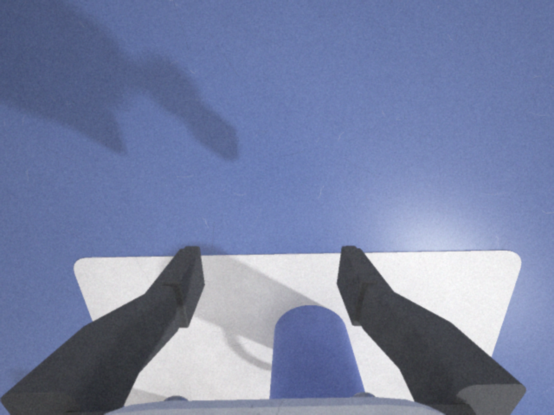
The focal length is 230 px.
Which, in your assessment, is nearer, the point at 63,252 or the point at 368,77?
the point at 368,77

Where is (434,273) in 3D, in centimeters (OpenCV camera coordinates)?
(13.2, 5.6, 19.2)

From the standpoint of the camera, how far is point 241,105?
0.159 meters

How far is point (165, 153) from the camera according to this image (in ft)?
0.565

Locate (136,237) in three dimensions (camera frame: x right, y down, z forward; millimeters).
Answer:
(-121, 26, 196)

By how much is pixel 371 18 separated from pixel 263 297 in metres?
0.222

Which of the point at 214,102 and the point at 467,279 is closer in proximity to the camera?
the point at 214,102

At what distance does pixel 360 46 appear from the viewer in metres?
0.145

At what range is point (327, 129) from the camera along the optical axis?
161mm

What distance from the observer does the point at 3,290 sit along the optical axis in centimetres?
22.2

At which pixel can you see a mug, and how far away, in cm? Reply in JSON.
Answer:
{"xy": [312, 356], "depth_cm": 16.0}

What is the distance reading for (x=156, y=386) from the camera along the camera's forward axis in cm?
25.2

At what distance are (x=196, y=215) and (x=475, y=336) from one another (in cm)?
27.5

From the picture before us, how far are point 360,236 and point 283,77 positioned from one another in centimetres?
13.2

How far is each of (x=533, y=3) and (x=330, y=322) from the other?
24.9 centimetres

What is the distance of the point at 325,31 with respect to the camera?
14.3 centimetres

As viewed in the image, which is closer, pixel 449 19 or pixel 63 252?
pixel 449 19

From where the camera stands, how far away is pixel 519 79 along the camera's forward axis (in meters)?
0.146
